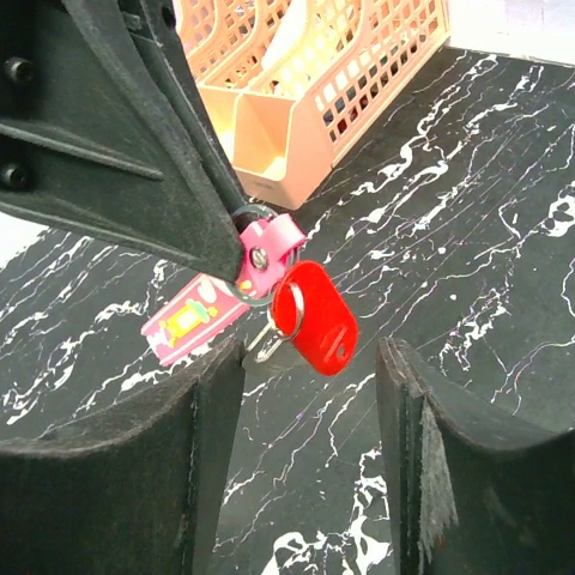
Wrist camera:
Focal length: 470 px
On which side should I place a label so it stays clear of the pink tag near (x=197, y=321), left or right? right
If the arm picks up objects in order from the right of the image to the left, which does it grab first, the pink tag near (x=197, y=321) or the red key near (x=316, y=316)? the red key
